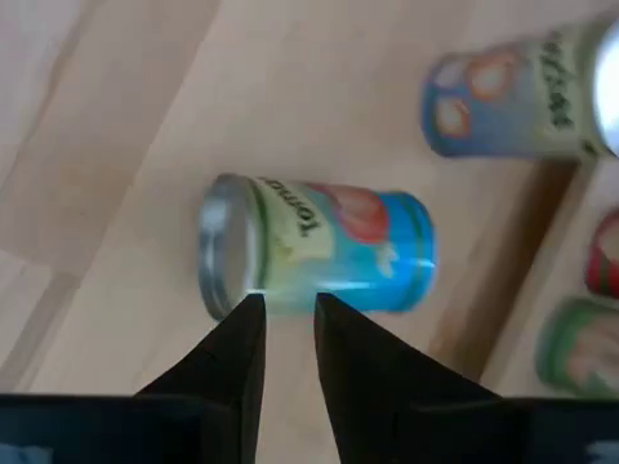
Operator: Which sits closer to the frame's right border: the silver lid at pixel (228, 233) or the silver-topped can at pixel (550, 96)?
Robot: the silver-topped can
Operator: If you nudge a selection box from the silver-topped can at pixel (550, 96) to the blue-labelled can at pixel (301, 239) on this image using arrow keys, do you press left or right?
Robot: left
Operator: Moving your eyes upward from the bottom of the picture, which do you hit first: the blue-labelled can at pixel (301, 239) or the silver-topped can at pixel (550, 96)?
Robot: the blue-labelled can
